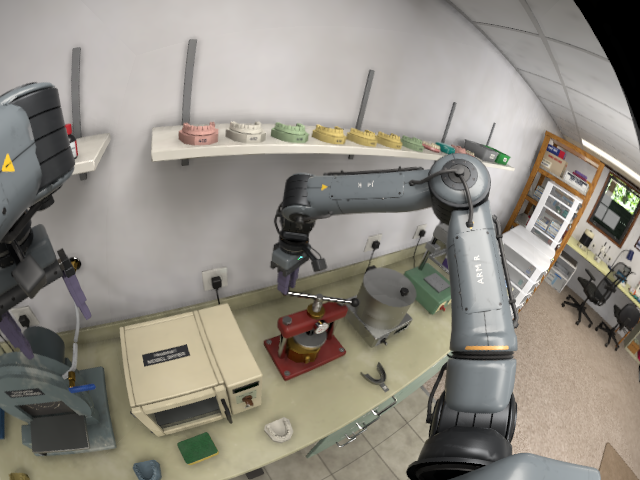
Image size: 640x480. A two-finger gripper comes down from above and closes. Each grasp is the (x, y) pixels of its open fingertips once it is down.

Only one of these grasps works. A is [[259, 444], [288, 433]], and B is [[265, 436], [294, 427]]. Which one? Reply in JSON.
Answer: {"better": "B", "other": "finger_hits_object"}

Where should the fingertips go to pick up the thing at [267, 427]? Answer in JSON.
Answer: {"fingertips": [[276, 417], [282, 445]]}

